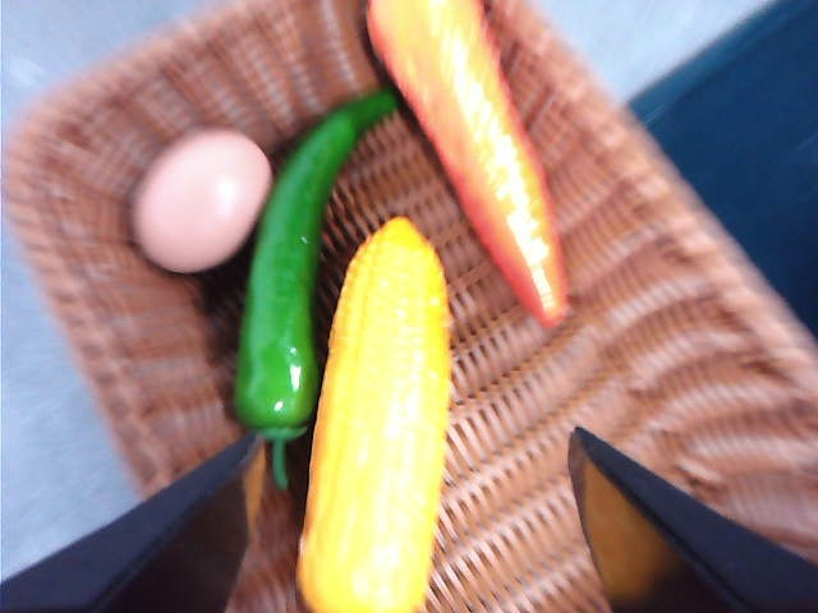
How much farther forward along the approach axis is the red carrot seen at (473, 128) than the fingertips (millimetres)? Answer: 116 millimetres
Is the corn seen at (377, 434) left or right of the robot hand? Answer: left
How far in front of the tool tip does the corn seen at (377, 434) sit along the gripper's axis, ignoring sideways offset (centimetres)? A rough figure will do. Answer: 5 centimetres
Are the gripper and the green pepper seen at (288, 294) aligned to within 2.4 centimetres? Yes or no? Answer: no
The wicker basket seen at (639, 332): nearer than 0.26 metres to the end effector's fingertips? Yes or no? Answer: yes
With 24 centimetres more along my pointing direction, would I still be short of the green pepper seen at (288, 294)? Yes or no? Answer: no
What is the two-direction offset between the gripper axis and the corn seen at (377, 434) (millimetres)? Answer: 14 millimetres to the left / 31 millimetres down
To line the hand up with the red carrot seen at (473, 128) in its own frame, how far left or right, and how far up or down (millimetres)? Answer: 19 millimetres to the right / 58 millimetres up
